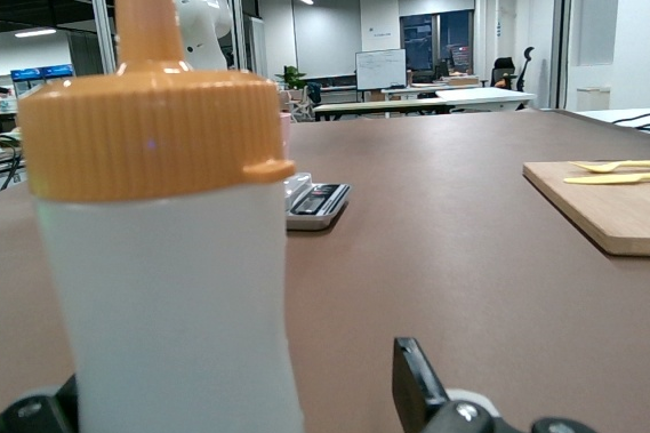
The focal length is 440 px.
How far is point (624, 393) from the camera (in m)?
0.210
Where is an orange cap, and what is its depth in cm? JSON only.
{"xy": [160, 128], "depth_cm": 6.6}
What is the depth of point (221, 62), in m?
1.155
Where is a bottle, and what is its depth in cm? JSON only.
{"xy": [158, 166], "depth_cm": 6.7}
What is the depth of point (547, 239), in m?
0.406
